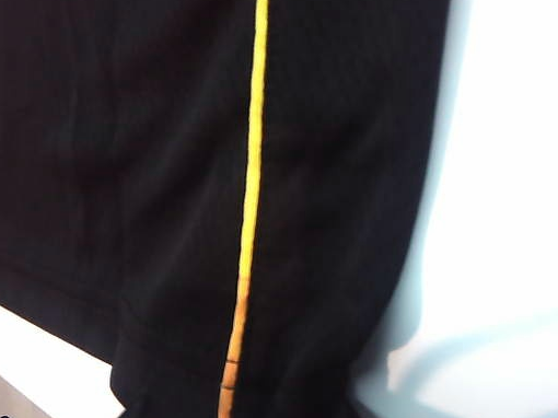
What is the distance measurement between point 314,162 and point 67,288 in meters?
0.122

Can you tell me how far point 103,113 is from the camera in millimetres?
155

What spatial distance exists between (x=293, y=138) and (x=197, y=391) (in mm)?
75

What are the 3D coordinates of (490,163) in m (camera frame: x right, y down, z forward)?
(0.038, -0.008, 0.089)

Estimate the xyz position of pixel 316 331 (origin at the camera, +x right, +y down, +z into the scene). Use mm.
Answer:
(9, 28, 111)

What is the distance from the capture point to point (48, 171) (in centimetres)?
18.1

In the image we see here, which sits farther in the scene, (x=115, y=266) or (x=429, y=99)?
(x=115, y=266)

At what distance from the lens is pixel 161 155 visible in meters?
0.139

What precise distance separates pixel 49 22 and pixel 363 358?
0.147 meters

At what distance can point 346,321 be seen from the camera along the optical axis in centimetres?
10.7

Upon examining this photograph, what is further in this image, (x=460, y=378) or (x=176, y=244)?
(x=176, y=244)

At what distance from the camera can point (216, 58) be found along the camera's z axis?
0.398 feet

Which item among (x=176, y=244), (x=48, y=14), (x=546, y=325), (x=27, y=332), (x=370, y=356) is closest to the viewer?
(x=546, y=325)

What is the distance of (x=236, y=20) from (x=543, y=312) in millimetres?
88

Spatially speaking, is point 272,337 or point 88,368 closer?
point 272,337

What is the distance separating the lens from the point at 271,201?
112mm

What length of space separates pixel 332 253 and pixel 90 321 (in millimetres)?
107

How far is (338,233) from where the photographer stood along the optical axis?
0.106 m

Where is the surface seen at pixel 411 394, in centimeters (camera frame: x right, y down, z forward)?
(2.8, 3.9, 10.5)

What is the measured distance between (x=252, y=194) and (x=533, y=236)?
0.192 ft

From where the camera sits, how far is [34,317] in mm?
200

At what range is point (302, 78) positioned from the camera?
102mm

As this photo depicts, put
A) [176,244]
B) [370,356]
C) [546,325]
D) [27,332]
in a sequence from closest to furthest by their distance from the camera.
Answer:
[546,325] → [370,356] → [176,244] → [27,332]
